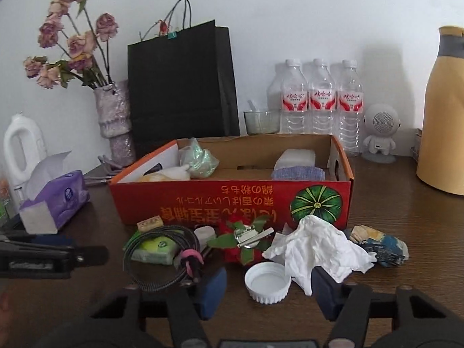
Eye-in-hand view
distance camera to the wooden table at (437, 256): 25 cm.
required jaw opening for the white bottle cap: 4 cm.
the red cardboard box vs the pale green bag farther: The pale green bag.
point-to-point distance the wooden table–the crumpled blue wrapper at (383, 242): 8 cm.
